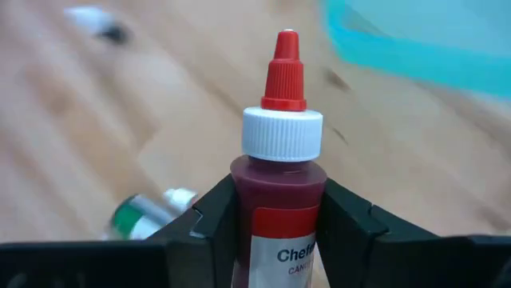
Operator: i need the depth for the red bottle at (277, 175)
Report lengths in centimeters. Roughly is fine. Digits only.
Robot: 8
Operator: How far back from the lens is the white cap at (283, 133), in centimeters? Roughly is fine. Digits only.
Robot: 8
